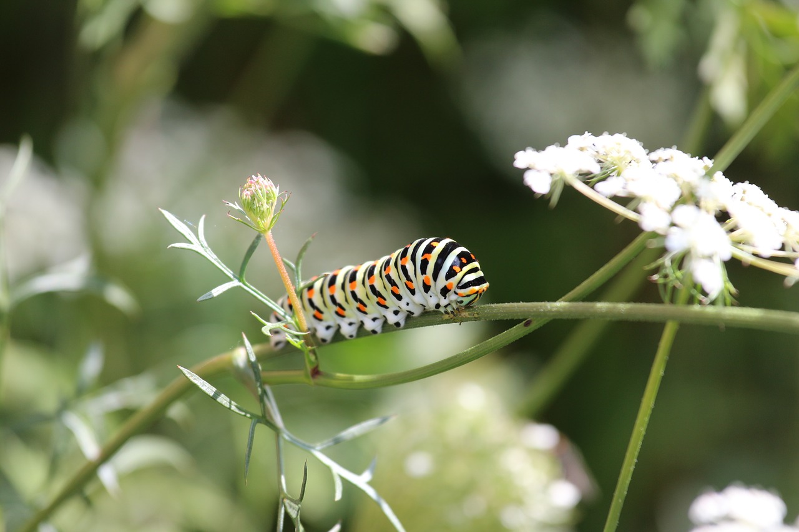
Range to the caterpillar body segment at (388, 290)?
Roughly 21 cm
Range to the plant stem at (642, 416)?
Roughly 18 cm
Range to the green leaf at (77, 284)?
Roughly 24 cm
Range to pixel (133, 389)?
Roughly 24 cm
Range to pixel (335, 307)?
Roughly 22 cm
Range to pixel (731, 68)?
Roughly 30 cm
